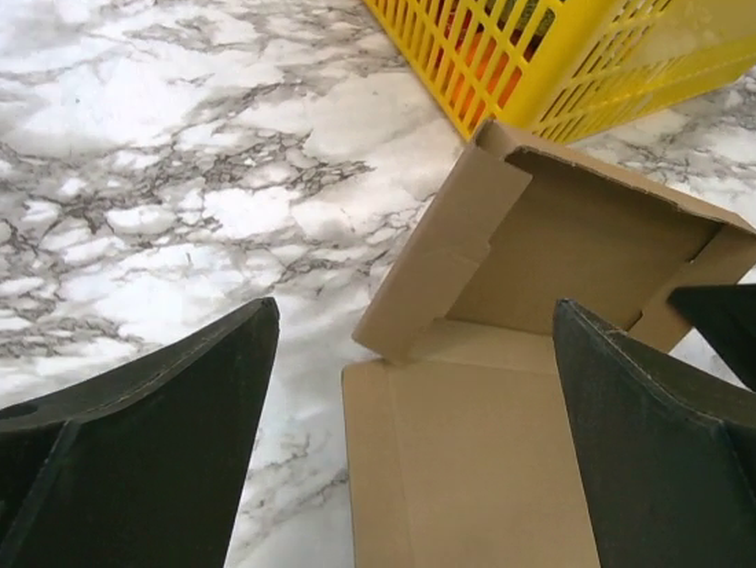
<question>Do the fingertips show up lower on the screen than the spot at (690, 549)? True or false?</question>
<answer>false</answer>
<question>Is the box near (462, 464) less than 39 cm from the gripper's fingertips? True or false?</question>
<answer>true</answer>
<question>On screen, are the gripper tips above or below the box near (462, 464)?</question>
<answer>above</answer>
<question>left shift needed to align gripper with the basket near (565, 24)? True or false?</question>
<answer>false</answer>
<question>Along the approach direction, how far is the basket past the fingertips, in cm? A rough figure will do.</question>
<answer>~21 cm</answer>
